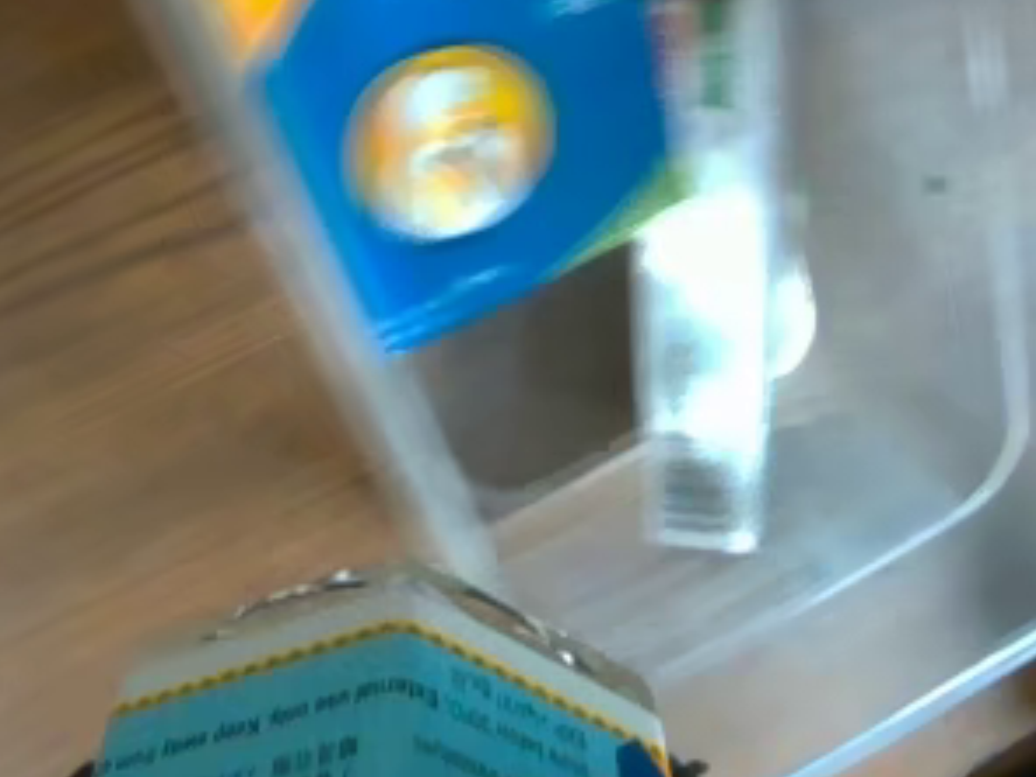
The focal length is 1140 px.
How wide should I open the fingers to get around the yellow circle at column 449, row 134 (inches)? A rough figure will do.
Just about 1 in.
Find the depth of the yellow circle at column 449, row 134. (Unit: inches) A rough figure will do.
It's about 6 in away.
